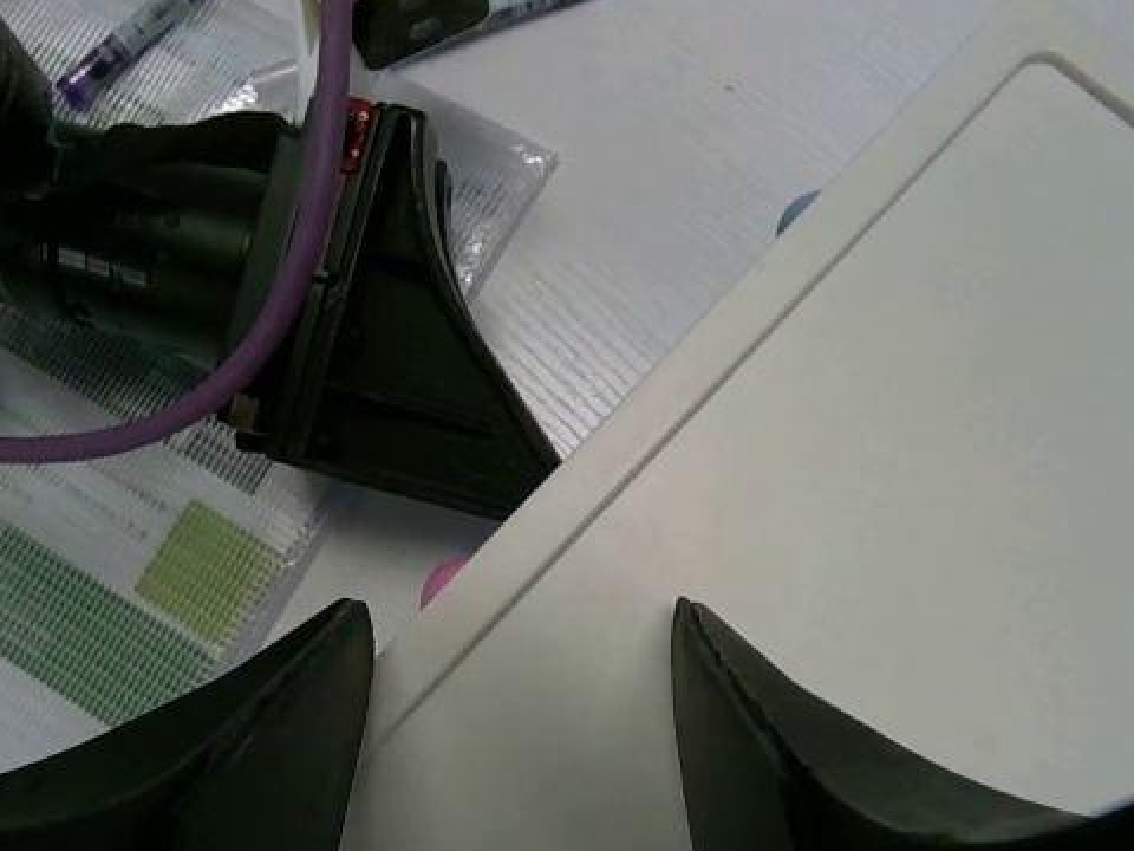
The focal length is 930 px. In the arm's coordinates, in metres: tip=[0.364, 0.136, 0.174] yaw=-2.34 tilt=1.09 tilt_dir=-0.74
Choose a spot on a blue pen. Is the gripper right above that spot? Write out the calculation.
Blue pen: pixel (166, 10)
Spot straight below the gripper: (520, 625)
Gap right in the image ≈ -0.149 m
Gap up in the image ≈ 0.240 m
Image right, in the arm's axes = (cos(yaw), sin(yaw)) = (cos(-2.34), sin(-2.34)) = (-0.696, -0.718)
Image up, in the arm's axes = (-sin(yaw), cos(yaw)) = (0.718, -0.696)
Move = gap right × image right + gap up × image up = -0.149 × (-0.696, -0.718) + 0.240 × (0.718, -0.696) = (0.276, -0.060) m
Goal = tip + move = (0.364, 0.136) + (0.276, -0.060) = (0.640, 0.076) m
Distance to move = √(0.276² + (-0.060)²) = 0.282 m
Lined up (within 0.02 m)? 0.282 ≥ 0.02, so no
